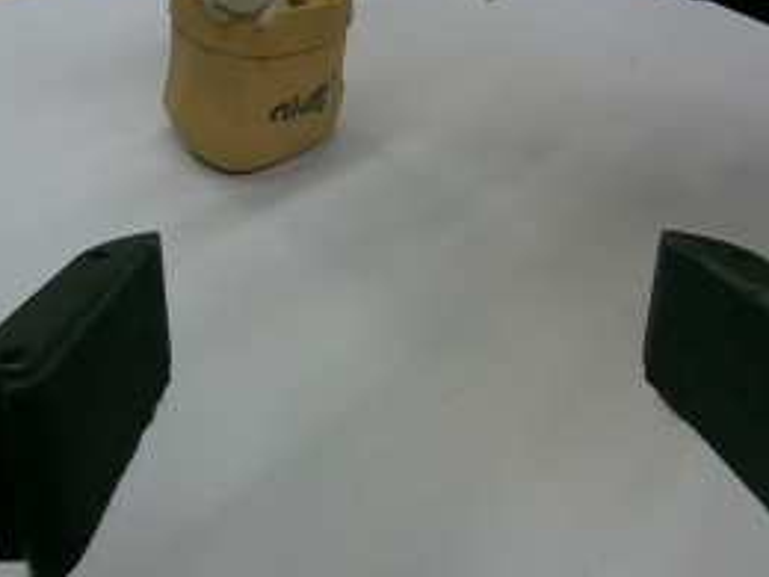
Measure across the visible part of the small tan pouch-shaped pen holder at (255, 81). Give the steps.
True size ≈ 7.2 cm
Opposite edges: (172, 52), (341, 63)
Apparent size = √((341 − 172)² + (63 − 52)²) = 169 px
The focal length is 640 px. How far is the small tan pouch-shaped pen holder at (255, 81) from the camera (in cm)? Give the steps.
Distance = focal length × true size / apparent size = 640 × 7.2 / 169 = 27.3 cm
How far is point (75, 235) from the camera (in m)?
0.255
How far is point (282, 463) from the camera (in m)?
0.198
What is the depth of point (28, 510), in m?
0.066
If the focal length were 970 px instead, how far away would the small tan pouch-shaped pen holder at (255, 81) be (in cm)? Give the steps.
Distance = focal length × true size / apparent size = 970 × 7.2 / 169 = 41.3 cm
